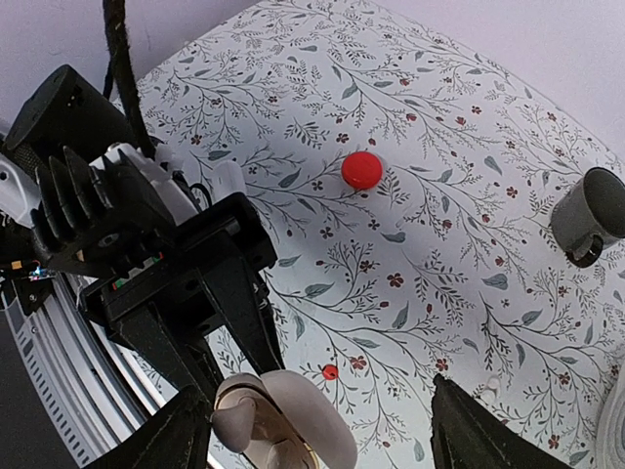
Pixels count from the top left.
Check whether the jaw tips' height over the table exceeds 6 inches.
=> yes
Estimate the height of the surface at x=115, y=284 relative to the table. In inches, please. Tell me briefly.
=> It's 8.7 inches up.
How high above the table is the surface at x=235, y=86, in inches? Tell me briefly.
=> It's 0.0 inches up.
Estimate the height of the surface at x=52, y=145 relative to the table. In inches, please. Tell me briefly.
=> It's 10.0 inches up.
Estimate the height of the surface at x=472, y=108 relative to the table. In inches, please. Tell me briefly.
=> It's 0.0 inches up.
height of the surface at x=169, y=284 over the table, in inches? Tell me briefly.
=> It's 8.6 inches up.
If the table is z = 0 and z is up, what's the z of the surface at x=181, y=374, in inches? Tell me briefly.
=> It's 8.5 inches up.
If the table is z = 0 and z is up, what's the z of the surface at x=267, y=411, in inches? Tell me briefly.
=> It's 8.8 inches up.
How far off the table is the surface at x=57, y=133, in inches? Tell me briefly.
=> Its height is 10.1 inches.
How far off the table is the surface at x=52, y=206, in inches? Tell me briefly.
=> Its height is 11.6 inches.
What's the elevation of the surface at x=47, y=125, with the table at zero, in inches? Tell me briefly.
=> Its height is 10.3 inches.
